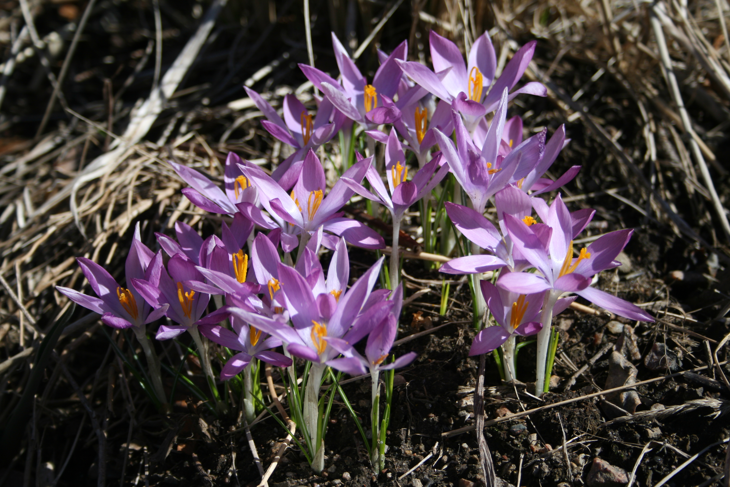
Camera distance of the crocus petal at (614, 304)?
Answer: 23.8 cm.
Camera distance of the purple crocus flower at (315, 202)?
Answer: 26.7 cm.
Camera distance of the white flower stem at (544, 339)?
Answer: 26.2 cm.
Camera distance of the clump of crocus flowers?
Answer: 27.0 cm.
